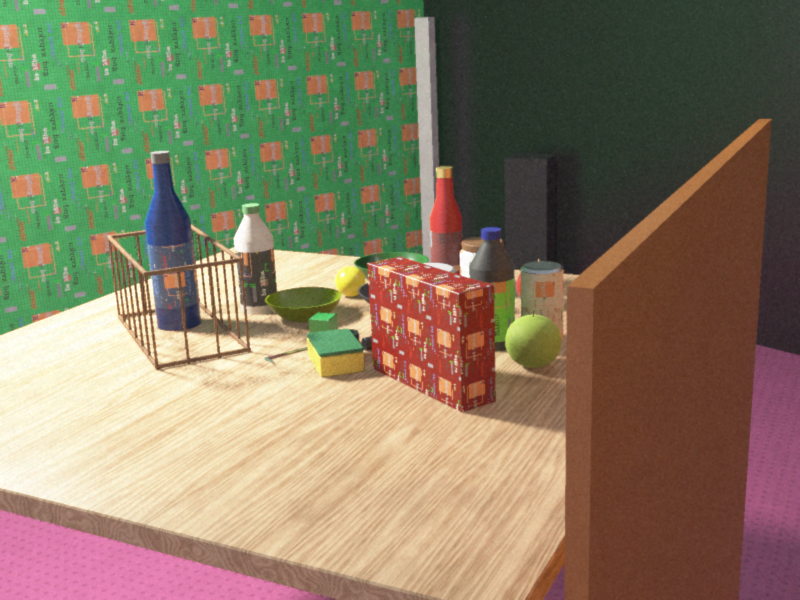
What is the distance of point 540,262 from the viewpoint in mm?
1493

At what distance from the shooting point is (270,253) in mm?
1692

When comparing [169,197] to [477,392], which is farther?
[169,197]

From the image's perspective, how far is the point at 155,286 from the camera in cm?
162.2

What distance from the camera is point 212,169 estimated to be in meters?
4.254

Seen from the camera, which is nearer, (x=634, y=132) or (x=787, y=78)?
(x=787, y=78)

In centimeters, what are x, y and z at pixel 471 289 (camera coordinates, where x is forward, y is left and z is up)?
(121.6, -9.1, 1.3)

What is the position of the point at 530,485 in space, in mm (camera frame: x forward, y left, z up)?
(1048, -144, -204)

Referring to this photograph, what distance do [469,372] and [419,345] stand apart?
93mm

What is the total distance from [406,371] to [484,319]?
0.537ft

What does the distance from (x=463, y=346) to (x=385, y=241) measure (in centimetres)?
377.2

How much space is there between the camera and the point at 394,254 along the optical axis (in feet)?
6.327

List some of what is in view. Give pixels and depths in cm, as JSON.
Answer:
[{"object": "block", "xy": [323, 322], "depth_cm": 154.3}]

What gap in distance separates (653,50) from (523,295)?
8.879ft

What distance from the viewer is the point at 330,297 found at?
1.707 meters

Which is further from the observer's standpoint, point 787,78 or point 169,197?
point 787,78

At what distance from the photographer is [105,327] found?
1671mm

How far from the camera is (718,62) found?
363.6 cm
